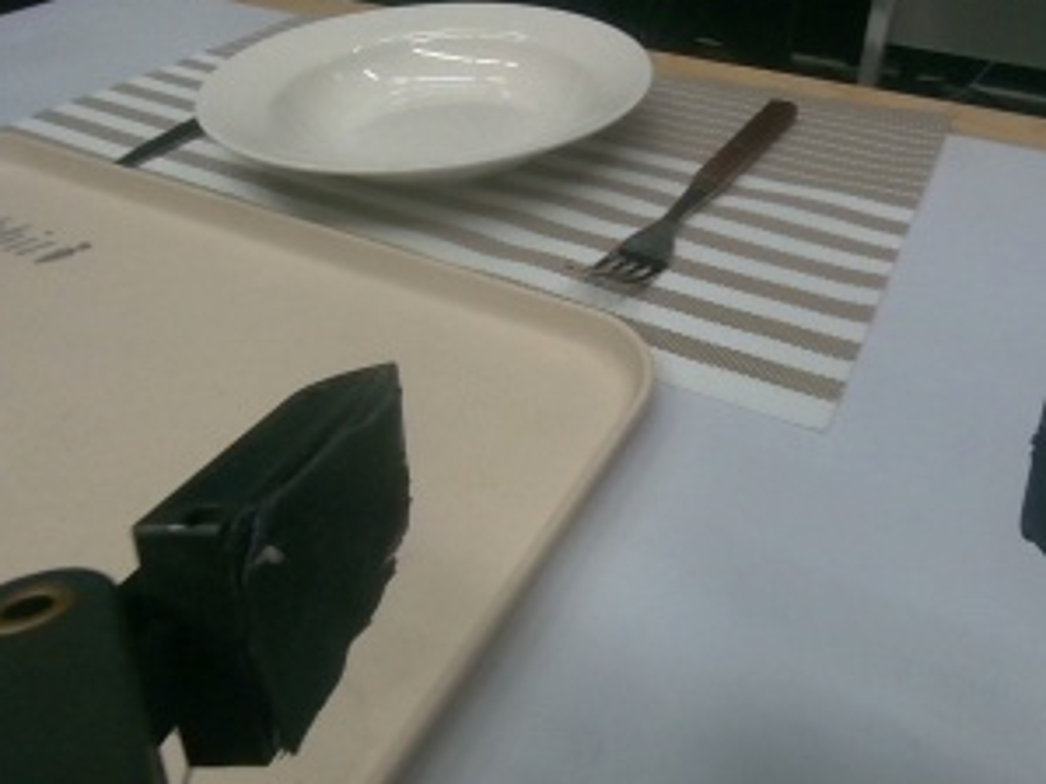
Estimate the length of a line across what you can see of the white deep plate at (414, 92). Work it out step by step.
Real size ≈ 20.5 cm
Edges: (201, 92), (645, 92)
Size in the image = 645 − 201 = 444 px
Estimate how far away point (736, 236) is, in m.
0.319
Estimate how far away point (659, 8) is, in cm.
194.4
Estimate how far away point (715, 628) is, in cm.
18.6
